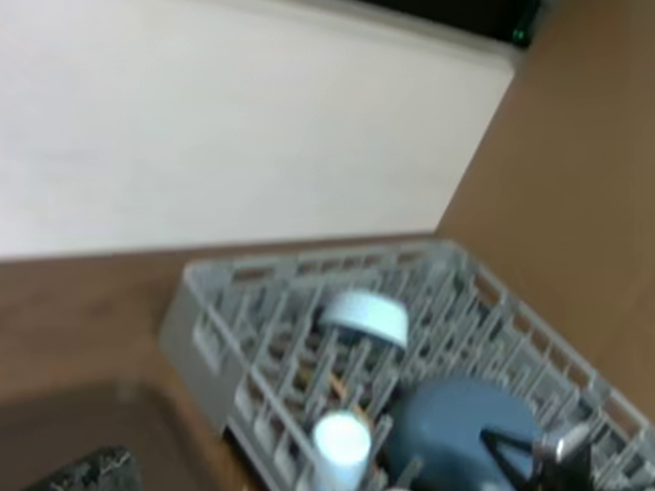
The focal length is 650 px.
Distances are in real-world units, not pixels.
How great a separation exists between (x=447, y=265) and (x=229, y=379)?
469 millimetres

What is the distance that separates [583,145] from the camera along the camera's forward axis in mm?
1032

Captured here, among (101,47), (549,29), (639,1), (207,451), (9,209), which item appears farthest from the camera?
(549,29)

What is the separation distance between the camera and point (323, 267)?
902mm

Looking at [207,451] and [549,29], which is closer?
[207,451]

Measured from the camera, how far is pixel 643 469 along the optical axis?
80.0cm

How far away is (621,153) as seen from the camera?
97.6cm

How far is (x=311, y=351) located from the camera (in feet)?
2.79

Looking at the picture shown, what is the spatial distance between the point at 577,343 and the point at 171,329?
0.67 m

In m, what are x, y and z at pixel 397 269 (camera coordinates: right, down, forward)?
(0.108, 0.036, 0.974)

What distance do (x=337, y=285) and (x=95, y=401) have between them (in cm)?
34.0

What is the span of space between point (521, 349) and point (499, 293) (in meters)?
0.09

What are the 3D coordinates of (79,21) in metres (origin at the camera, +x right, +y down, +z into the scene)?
(-0.245, -0.226, 0.703)

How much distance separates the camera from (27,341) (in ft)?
2.42

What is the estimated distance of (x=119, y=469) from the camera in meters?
0.10

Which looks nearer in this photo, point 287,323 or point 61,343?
point 61,343

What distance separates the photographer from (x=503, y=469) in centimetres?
57.2

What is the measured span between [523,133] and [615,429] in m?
0.54

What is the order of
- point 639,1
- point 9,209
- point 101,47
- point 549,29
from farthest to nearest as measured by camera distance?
point 549,29
point 639,1
point 9,209
point 101,47

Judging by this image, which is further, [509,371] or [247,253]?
[247,253]

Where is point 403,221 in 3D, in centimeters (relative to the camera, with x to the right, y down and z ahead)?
(14.8, -4.6, 123.4)

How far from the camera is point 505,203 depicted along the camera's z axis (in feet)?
3.83

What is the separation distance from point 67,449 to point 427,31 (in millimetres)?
729
